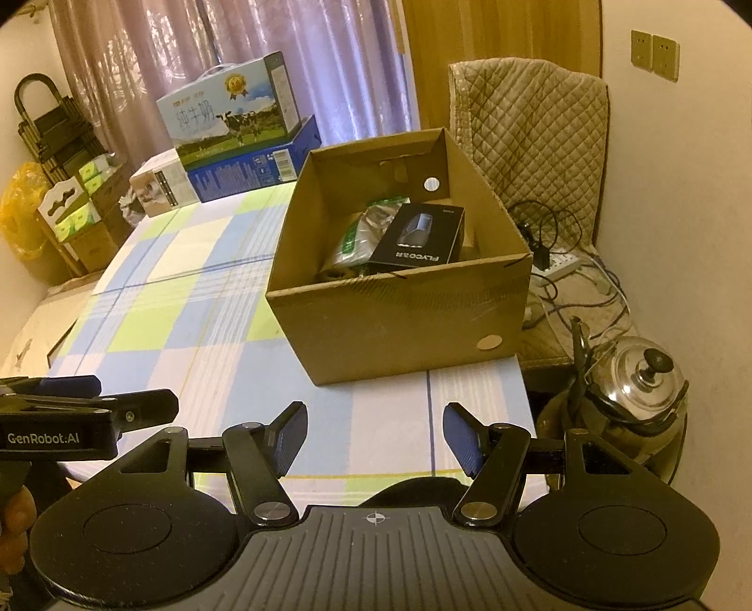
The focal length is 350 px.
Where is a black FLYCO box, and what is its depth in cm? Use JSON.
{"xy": [424, 234], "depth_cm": 36.7}
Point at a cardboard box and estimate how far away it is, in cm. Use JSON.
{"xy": [460, 312], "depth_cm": 28.5}
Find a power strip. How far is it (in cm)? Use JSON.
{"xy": [562, 263], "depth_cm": 81.9}
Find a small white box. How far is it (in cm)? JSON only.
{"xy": [163, 187], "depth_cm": 71.2}
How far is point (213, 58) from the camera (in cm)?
117.0
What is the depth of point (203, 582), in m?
0.04
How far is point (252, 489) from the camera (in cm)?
6.2
